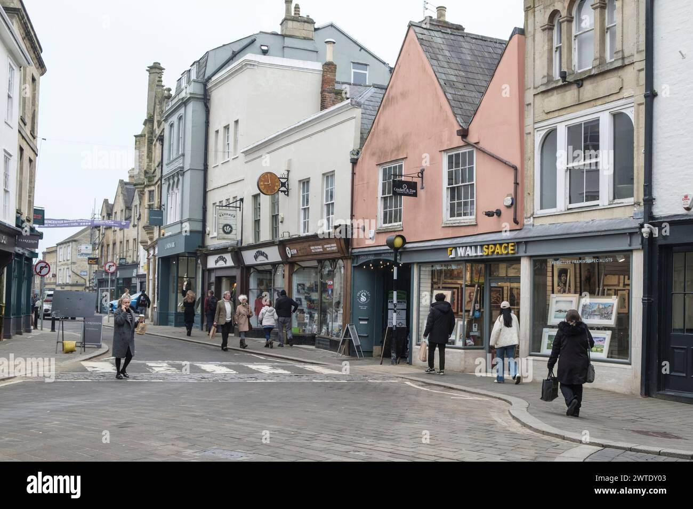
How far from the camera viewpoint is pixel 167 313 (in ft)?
138

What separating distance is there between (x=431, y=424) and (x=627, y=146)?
7.57 metres

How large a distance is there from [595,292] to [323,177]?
41.2 ft

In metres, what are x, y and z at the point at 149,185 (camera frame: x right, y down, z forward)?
(-12.84, -4.53, 50.69)

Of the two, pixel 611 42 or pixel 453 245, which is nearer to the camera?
pixel 611 42

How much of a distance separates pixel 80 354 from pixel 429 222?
9963 mm

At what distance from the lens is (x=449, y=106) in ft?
65.4

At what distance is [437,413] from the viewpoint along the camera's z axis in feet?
38.8

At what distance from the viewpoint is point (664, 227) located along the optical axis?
13.9 metres

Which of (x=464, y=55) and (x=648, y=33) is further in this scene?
(x=464, y=55)

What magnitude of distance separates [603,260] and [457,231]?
15.7 ft

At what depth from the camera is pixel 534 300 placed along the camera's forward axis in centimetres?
1697

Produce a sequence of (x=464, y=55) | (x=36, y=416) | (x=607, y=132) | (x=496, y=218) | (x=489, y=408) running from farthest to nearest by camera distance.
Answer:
(x=464, y=55), (x=496, y=218), (x=607, y=132), (x=489, y=408), (x=36, y=416)

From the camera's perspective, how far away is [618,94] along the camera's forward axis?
1506 centimetres

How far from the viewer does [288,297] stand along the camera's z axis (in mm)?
26094

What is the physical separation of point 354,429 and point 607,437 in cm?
313

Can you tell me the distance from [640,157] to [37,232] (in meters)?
23.7

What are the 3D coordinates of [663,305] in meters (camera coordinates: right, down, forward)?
(5.71, 0.93, 13.98)

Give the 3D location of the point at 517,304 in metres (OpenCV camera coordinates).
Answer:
(3.95, 1.15, 17.97)

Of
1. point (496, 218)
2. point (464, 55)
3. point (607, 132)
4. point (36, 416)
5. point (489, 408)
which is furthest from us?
point (464, 55)

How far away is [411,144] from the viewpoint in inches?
843
